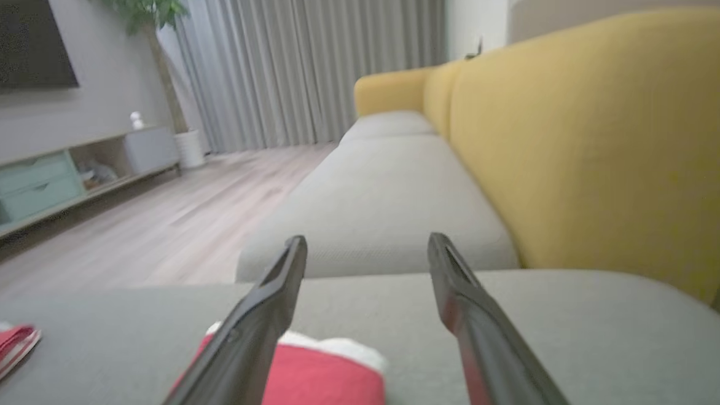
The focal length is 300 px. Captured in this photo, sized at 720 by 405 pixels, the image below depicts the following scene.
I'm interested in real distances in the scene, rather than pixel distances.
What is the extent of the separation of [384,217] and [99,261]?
5.064ft

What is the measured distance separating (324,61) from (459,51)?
147.4 centimetres

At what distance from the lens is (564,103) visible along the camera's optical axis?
0.465 meters

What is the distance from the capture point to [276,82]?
3.520 metres

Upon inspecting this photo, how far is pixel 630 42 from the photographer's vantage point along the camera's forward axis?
391 mm

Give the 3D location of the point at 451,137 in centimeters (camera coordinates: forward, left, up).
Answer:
(143.4, -42.8, 30.4)

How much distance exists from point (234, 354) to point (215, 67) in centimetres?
413.4

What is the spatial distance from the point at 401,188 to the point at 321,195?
0.673 feet

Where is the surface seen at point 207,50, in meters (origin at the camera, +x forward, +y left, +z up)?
(3.473, 1.704, 1.707)

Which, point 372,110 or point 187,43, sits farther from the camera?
point 187,43

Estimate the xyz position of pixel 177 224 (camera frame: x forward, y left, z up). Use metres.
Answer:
(1.755, 1.061, -0.126)

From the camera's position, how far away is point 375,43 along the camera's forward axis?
10.754 ft

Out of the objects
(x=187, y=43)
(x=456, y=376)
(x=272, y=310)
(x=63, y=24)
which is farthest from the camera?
(x=187, y=43)

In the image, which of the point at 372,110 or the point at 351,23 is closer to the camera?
the point at 372,110

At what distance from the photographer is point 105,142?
91.97 inches

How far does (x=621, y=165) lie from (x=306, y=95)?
347.4 cm

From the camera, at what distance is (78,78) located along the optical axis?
2339 mm

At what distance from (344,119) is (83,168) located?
242.5 cm

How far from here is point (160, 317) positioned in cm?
37.1

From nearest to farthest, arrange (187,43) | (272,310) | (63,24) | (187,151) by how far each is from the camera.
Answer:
(272,310)
(63,24)
(187,151)
(187,43)

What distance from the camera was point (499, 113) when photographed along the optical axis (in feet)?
2.440

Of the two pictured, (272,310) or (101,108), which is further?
(101,108)

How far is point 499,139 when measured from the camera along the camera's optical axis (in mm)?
747
